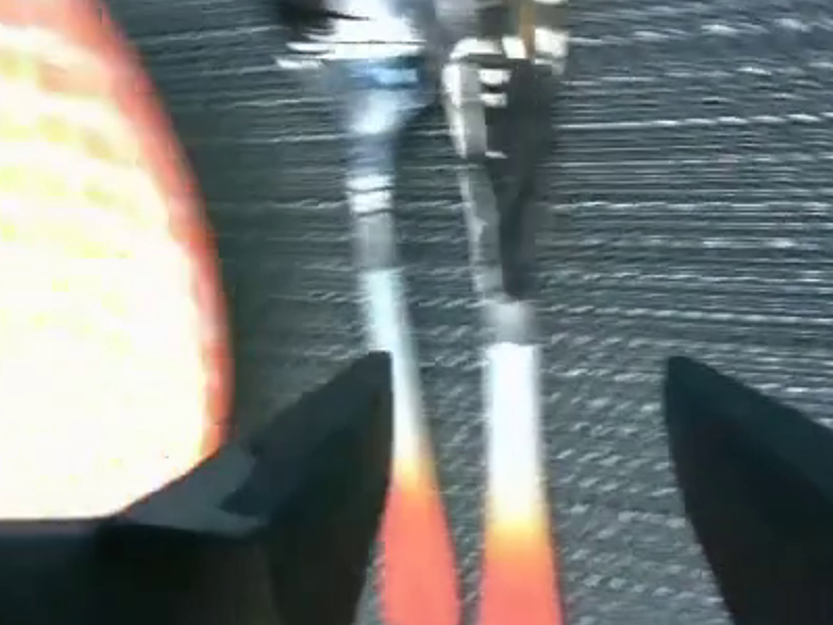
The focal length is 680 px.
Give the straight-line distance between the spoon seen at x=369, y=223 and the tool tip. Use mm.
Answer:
59mm.
